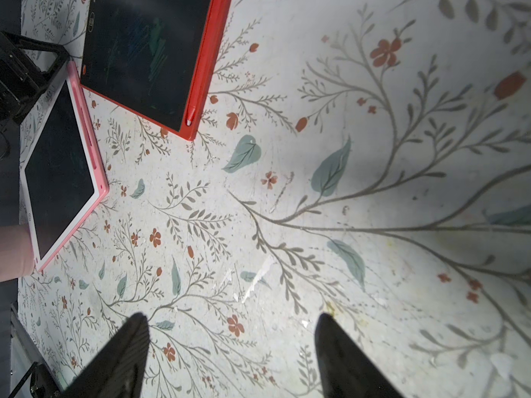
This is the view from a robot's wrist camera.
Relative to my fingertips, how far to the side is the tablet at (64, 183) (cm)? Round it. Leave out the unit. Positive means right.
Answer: -24
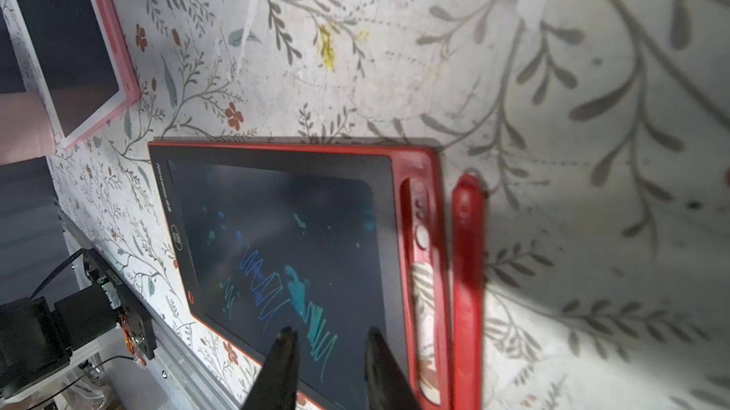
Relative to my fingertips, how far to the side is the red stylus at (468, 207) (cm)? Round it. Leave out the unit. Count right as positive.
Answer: +4
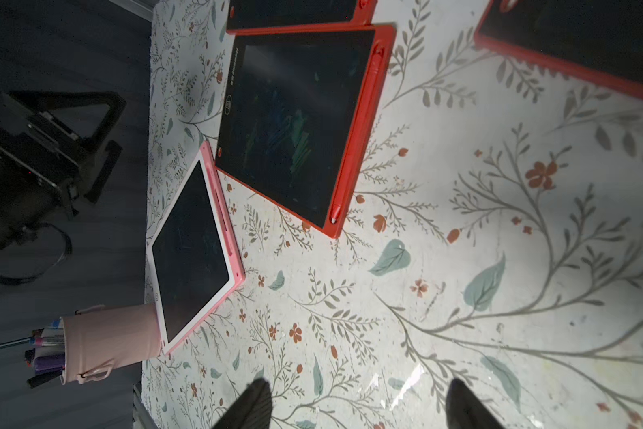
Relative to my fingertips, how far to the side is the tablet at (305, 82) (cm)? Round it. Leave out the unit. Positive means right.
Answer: -5
